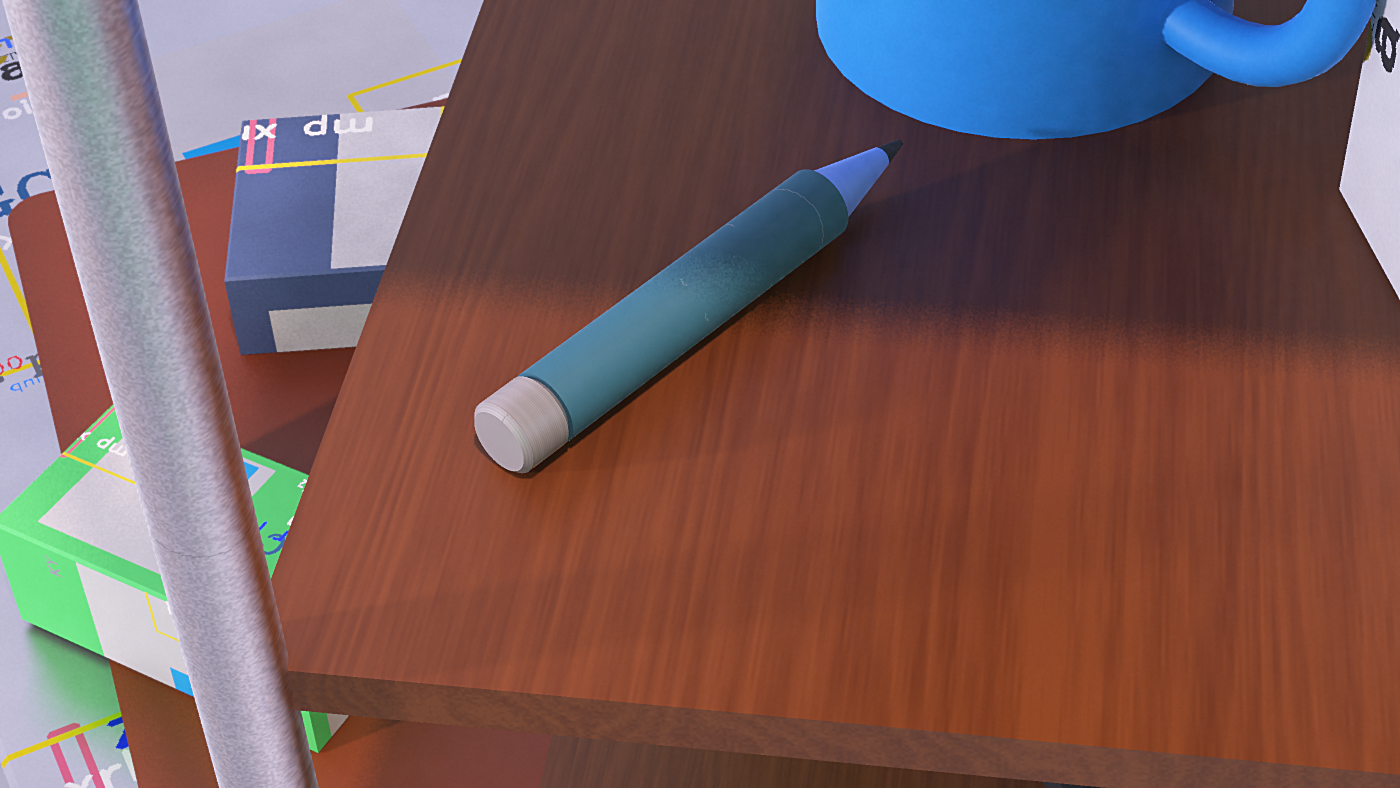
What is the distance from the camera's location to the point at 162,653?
1.964 feet

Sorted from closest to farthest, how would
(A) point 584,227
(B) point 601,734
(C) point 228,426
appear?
(C) point 228,426 < (B) point 601,734 < (A) point 584,227

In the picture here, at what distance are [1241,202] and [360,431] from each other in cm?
14.9

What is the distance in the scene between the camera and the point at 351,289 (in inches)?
26.86

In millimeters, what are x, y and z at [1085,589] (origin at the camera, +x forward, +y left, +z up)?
(343, -54, -27)

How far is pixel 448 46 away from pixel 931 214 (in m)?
0.428

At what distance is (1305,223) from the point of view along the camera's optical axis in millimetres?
399

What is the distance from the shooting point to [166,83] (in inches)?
31.35

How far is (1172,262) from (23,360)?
0.409 meters

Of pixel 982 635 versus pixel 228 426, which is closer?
pixel 228 426

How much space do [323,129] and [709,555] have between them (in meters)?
0.404

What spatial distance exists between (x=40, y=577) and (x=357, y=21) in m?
0.276

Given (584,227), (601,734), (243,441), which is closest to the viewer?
(601,734)

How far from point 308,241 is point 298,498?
109mm

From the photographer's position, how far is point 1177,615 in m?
0.339

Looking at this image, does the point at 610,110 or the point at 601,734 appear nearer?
the point at 601,734

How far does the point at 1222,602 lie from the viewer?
341 millimetres

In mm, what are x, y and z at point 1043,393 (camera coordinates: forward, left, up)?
(372, -52, 0)

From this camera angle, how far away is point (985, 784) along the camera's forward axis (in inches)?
22.34

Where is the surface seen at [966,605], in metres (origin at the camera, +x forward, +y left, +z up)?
(0.342, -0.037, -0.030)

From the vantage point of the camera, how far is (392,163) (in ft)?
2.335

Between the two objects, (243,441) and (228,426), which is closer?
(228,426)

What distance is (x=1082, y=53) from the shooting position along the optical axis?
0.406 metres
